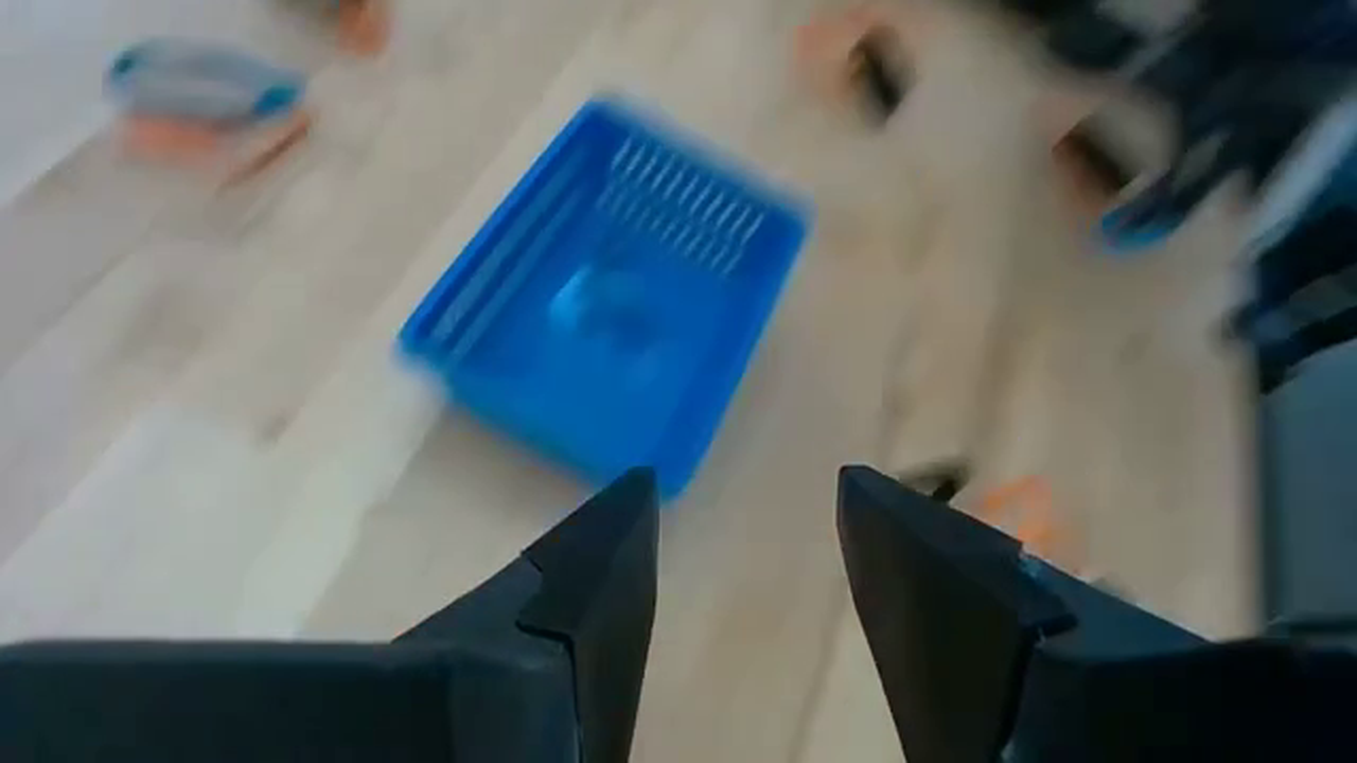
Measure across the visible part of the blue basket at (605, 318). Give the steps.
Physical size ≈ 11.3 cm
Edges: (487, 220), (742, 371)
Apparent size = √((742 - 487)² + (371 - 220)²) = 296 px
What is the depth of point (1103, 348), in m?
0.415
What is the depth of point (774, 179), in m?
0.393
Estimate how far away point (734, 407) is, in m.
0.326
